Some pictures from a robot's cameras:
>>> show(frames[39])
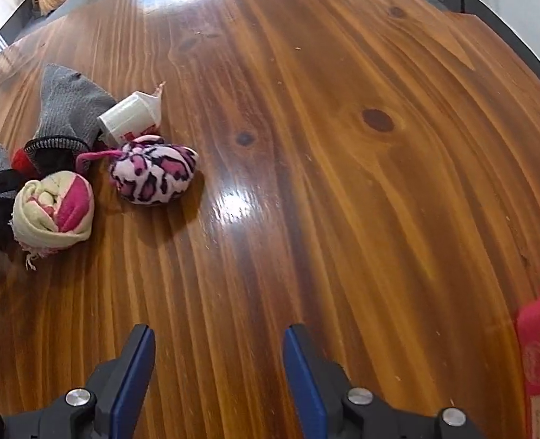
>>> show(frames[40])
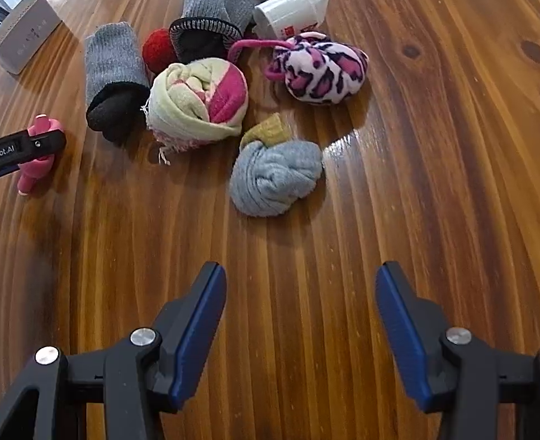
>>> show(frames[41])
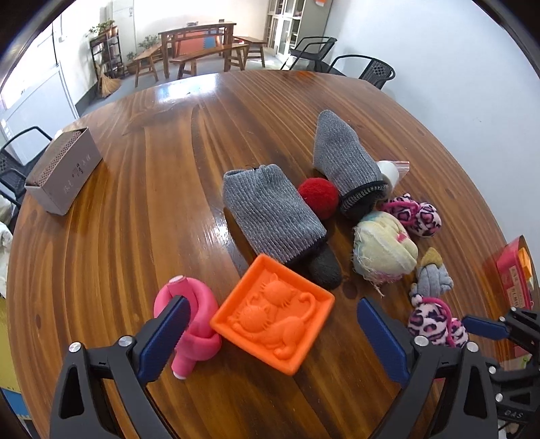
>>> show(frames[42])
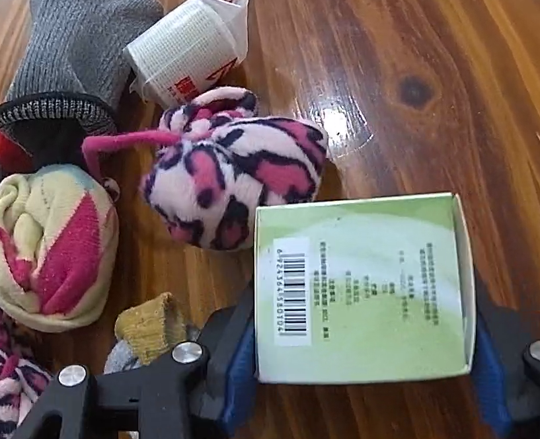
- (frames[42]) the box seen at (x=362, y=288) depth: 9 cm.
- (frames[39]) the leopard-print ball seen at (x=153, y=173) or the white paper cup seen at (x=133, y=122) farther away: The white paper cup.
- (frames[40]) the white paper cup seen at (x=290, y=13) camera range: 21 cm.
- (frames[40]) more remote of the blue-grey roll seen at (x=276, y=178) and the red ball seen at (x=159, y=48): The red ball.
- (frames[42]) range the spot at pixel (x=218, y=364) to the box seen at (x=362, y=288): 4 cm.
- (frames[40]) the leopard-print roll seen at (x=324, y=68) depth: 18 cm.
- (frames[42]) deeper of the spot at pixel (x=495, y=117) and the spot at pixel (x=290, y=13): The spot at pixel (x=290, y=13).
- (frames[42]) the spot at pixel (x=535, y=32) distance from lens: 14 cm.
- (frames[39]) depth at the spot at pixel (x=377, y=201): 23 cm.
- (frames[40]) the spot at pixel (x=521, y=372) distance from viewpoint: 6 cm.
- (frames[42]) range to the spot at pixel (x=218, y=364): 8 cm.
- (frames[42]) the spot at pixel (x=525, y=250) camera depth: 12 cm.
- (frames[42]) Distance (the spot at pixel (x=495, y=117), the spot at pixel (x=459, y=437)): 12 cm.
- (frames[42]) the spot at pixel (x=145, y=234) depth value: 17 cm.
